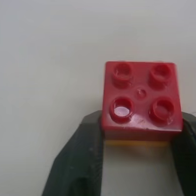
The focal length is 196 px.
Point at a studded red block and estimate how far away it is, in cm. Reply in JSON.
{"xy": [142, 99], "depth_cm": 8.2}
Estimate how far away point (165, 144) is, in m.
0.090
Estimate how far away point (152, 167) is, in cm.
9.0
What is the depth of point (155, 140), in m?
0.087
